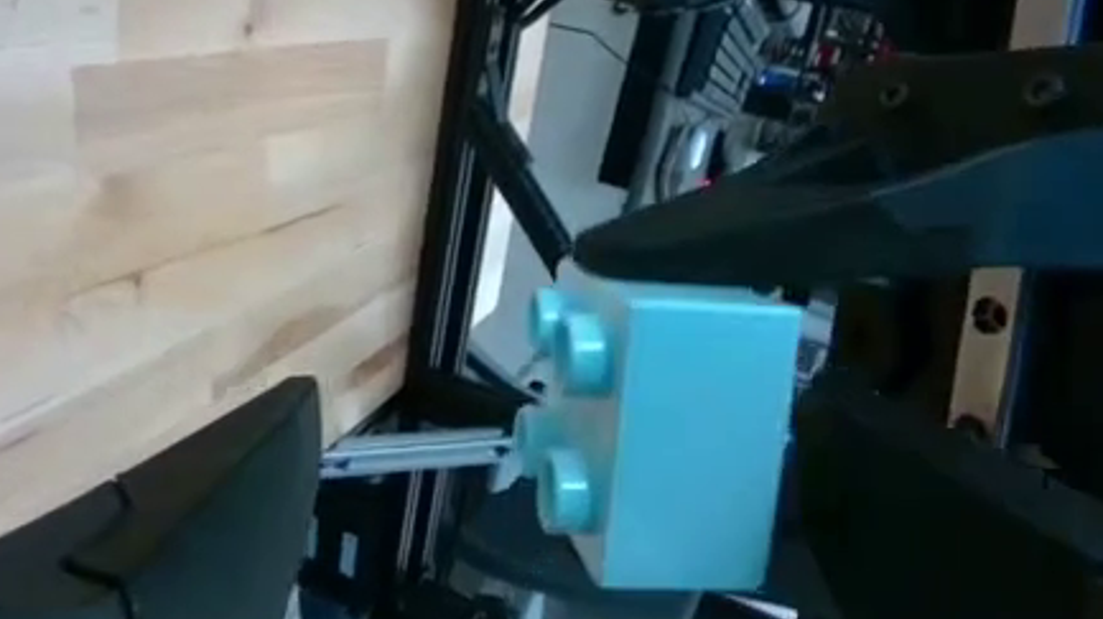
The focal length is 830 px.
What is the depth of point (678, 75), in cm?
93.9
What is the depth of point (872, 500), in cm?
8.6
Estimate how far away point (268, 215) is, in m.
0.420
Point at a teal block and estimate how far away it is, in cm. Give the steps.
Pixel: (666, 431)
Edges: (624, 588), (668, 286)
Size in the image = √((668 - 624)² + (588 - 286)²) = 305 px
True size ≈ 3.3 cm
Distance = focal length · true size / size in the image = 830 · 3.3 / 305 = 9.0 cm
